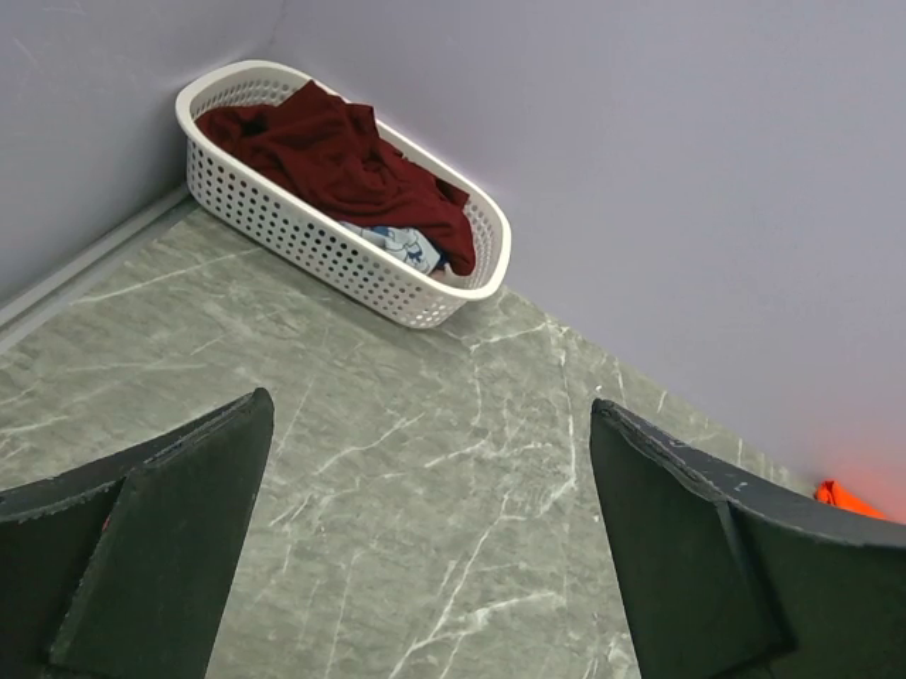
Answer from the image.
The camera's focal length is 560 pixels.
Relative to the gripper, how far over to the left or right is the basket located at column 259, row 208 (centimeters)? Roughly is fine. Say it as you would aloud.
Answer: Left: eighteen centimetres.
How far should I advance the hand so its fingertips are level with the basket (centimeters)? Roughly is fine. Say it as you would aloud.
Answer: Thirty-four centimetres.
